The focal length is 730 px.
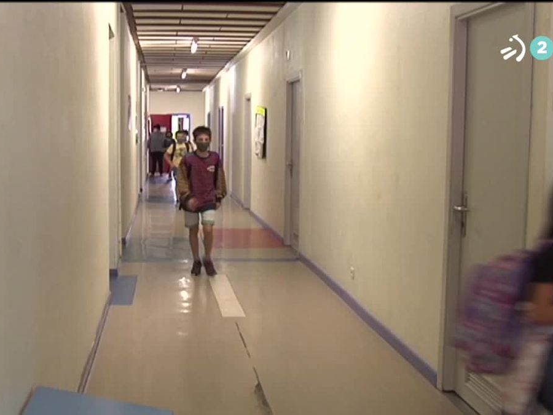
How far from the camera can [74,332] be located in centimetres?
335

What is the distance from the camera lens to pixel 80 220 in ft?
11.6

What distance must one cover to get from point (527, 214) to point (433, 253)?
1008mm

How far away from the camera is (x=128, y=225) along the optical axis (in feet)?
30.4

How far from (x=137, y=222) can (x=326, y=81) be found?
5.00 m

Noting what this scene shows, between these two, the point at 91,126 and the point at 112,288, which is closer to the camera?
the point at 91,126

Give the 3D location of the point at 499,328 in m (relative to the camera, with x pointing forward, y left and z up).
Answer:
(2.07, -0.62, -0.34)

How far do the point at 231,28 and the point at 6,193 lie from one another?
821 centimetres

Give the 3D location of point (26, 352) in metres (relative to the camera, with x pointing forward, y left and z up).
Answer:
(2.19, 0.76, -0.44)

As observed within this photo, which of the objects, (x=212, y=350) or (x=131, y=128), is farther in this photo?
(x=131, y=128)

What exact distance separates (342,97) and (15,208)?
4.29m

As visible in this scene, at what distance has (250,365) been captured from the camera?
167 inches

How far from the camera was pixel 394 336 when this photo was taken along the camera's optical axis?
4.66 m

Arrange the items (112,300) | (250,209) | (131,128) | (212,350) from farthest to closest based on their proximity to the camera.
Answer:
(250,209) → (131,128) → (112,300) → (212,350)

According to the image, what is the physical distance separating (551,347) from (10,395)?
1550 mm

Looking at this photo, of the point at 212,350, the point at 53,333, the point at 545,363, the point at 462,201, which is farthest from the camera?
the point at 212,350

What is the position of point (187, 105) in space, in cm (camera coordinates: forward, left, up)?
(2487, 307, 350)

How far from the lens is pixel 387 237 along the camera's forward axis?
4867 millimetres

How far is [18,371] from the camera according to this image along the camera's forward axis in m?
2.06

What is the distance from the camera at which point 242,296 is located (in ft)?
19.8

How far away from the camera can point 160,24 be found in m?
9.26

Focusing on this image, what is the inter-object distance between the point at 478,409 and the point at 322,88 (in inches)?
150

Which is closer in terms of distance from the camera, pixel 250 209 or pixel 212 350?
pixel 212 350
